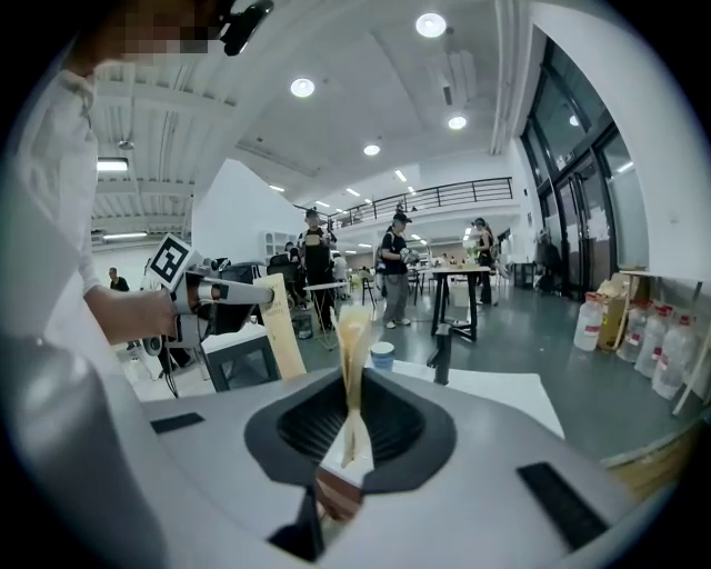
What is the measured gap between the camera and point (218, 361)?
28.46 inches

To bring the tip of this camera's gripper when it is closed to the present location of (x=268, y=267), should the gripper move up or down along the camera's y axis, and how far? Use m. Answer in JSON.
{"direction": "up", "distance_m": 0.369}

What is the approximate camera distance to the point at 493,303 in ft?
8.854

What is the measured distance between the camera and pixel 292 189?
8.144m

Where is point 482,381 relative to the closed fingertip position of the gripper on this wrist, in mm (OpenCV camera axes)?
(372, 226, 282)

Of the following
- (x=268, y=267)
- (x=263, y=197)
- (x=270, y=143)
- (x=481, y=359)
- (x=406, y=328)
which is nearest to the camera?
(x=481, y=359)

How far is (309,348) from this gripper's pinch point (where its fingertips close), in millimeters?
1933

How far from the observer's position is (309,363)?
1.497 metres

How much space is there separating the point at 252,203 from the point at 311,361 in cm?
373.7

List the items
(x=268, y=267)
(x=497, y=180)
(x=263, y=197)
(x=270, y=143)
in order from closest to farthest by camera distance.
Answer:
(x=268, y=267)
(x=263, y=197)
(x=497, y=180)
(x=270, y=143)

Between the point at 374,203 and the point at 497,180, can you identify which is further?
the point at 374,203

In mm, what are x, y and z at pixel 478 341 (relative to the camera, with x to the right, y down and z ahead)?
(1245, 570, 1487)

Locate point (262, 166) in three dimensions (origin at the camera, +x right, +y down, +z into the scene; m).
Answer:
(-4.279, -5.410, 5.970)

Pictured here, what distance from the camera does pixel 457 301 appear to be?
287.3 cm

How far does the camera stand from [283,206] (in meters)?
4.120

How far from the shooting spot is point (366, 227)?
22.505 feet

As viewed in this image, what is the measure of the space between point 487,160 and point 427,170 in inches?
90.51

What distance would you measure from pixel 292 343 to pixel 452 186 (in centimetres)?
701.3

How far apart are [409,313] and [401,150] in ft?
20.588

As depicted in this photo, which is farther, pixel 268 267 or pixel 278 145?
pixel 278 145

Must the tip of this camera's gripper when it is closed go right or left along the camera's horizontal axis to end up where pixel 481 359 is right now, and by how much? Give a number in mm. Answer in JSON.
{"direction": "right", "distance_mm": 1063}

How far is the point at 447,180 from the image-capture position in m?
5.207

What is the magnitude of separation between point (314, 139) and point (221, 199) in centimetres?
455.9

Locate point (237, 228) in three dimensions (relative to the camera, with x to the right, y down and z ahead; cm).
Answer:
(-251.1, -121.5, 294.1)

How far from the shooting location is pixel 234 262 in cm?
289.6

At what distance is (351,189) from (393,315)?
789.9cm

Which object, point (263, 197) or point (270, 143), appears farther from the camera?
point (270, 143)
